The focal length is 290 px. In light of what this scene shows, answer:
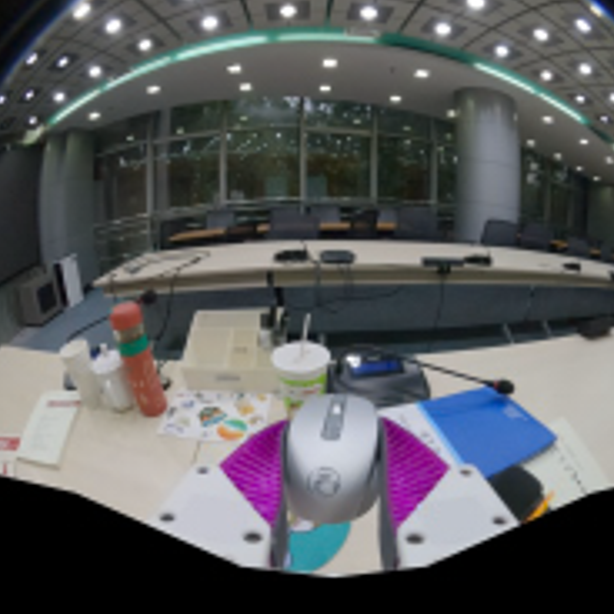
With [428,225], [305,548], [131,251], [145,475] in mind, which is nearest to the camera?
[305,548]

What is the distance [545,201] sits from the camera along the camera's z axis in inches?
196.24

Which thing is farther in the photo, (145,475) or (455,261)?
(455,261)

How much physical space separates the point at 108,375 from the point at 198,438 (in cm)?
21.8

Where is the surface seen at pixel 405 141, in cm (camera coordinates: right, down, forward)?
(178.6, -315.3, 466.2)

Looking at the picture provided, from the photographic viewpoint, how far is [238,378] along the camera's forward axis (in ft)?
1.878

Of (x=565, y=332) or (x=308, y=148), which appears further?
(x=308, y=148)

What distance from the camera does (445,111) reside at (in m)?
4.019

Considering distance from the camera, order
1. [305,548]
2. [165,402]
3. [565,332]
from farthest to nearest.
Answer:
[565,332] > [165,402] > [305,548]

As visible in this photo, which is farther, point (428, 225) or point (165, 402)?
point (428, 225)

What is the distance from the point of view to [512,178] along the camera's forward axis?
9.605 feet

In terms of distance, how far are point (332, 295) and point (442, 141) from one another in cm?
486.3

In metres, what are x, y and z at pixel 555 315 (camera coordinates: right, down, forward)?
(2.563, 0.072, 2.204)

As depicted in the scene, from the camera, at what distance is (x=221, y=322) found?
66.3 centimetres

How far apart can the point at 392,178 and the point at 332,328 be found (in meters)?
3.988

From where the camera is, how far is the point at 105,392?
463 millimetres

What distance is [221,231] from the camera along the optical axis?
136.70 inches

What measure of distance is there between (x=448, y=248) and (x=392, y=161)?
3.557m

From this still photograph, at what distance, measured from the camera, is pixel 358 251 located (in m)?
1.886

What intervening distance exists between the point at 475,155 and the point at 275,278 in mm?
3431

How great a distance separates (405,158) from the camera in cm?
479.3

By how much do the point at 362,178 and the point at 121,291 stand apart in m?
4.504

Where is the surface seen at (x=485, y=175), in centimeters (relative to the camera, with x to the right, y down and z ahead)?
(232.9, -179.2, 306.2)
